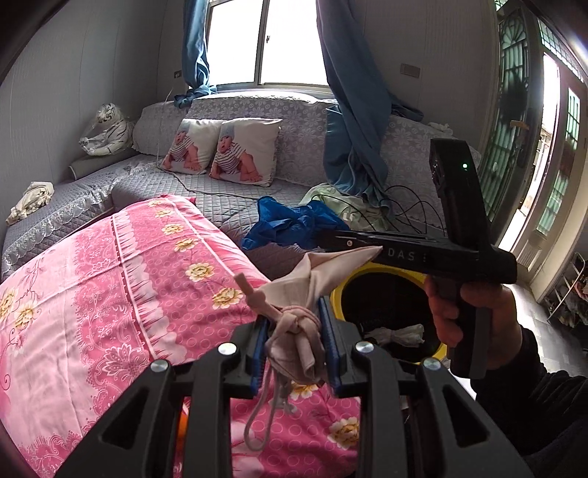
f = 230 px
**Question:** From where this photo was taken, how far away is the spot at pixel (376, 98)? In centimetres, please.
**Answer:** It's about 85.8 cm away.

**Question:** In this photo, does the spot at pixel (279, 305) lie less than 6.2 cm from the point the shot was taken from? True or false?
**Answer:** false

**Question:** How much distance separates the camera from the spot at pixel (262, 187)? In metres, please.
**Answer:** Depth: 1.085 m.

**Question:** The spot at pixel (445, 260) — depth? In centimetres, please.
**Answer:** 12.4 cm or so.

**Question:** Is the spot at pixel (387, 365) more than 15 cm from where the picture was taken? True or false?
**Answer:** false

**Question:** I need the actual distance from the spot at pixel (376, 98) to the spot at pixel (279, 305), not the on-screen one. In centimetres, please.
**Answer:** About 113.9 cm apart.

